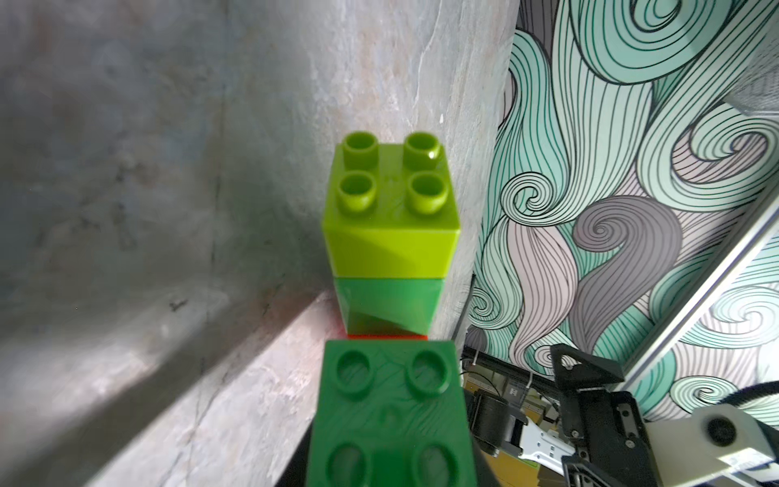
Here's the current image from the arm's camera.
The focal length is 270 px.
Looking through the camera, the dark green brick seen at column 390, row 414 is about 57 mm away.
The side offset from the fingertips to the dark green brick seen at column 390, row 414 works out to 1 mm to the right.
